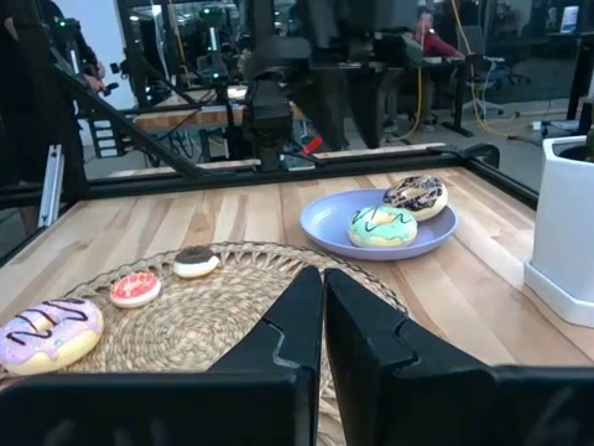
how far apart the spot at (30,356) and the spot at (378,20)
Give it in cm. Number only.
38.8
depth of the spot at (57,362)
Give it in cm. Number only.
31.4
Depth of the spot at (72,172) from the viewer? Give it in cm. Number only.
71.3
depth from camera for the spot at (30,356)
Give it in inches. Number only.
12.1
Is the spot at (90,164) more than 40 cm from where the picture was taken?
Yep.
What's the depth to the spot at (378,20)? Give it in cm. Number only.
33.4
